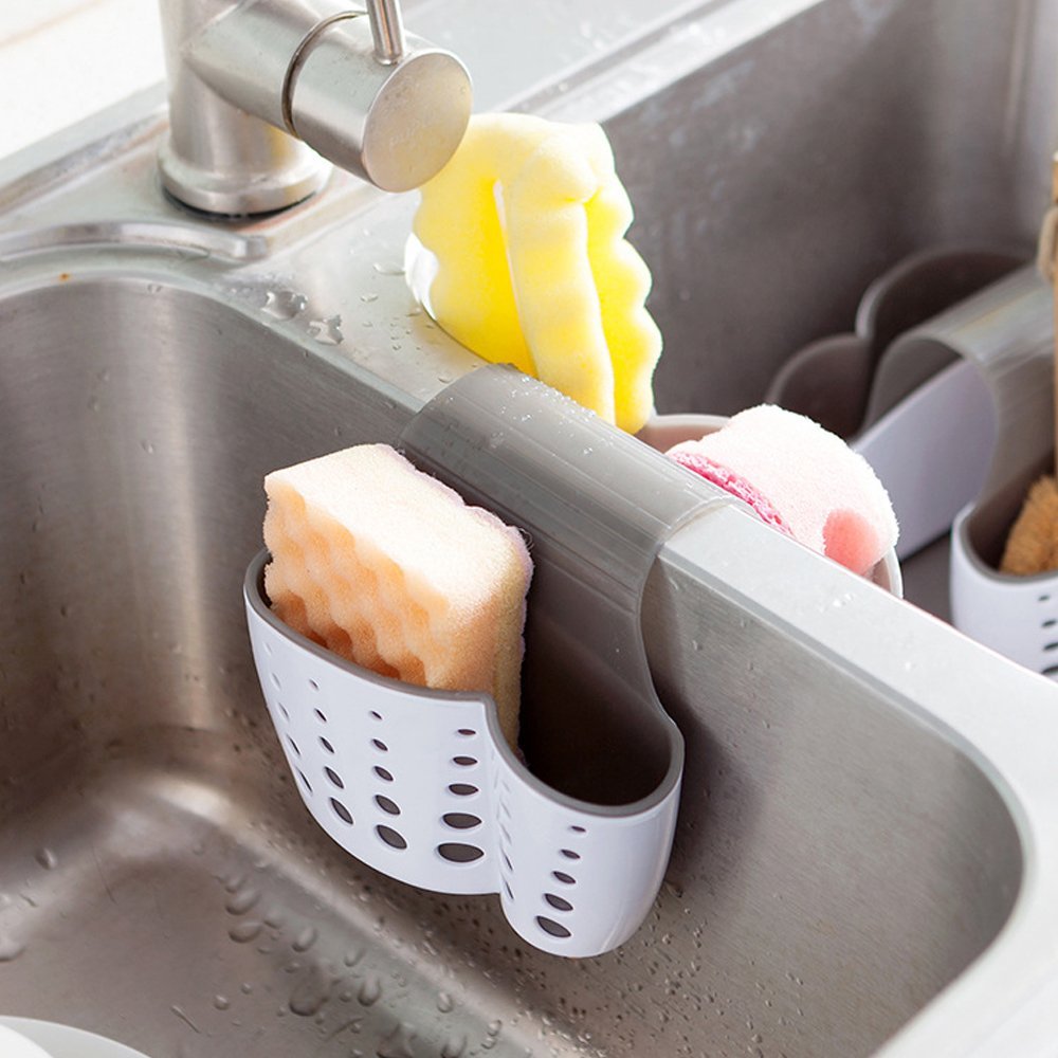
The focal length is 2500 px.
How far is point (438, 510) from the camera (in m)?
0.771
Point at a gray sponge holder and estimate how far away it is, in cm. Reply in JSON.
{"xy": [570, 683], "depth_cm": 79.6}
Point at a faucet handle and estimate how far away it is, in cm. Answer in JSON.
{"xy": [379, 97], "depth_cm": 80.8}
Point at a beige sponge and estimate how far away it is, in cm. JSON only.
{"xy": [398, 573], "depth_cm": 74.7}
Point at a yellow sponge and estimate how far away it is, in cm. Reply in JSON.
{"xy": [544, 260], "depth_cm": 79.9}
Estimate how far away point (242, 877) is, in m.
0.949
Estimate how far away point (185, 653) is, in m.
0.974
